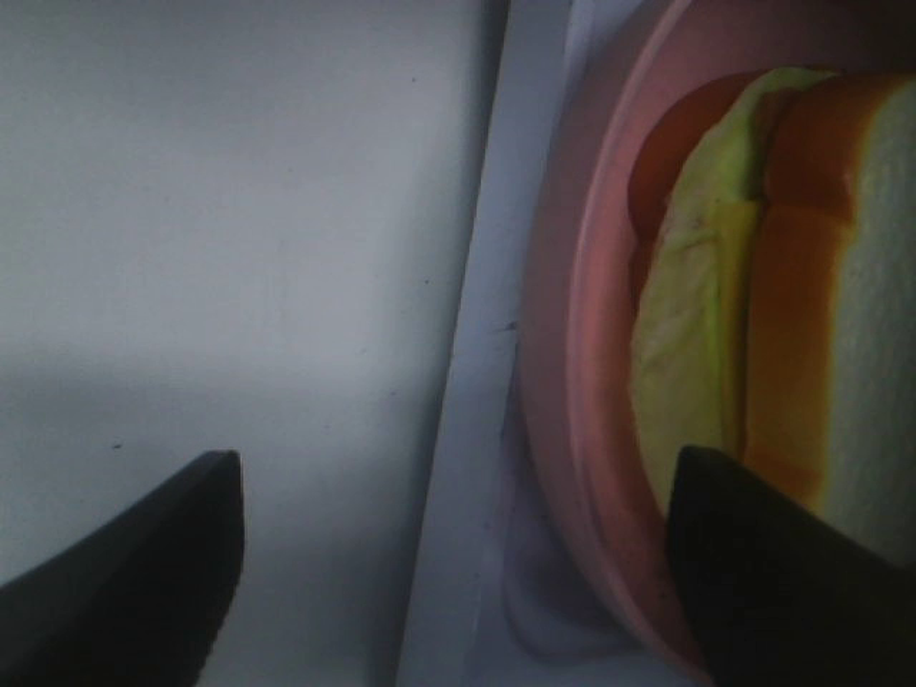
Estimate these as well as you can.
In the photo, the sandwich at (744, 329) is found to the right of the gripper.
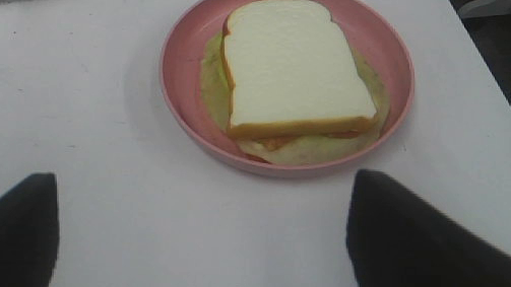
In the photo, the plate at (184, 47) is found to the left of the gripper.
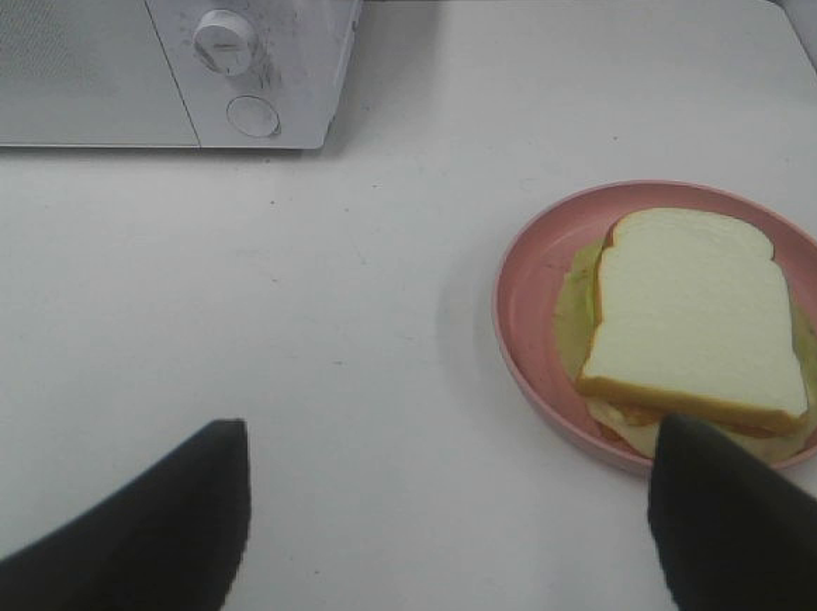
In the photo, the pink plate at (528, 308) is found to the right of the gripper.
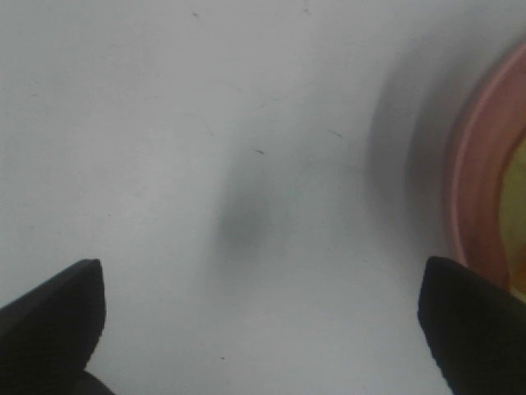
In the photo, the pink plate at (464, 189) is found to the right of the gripper.
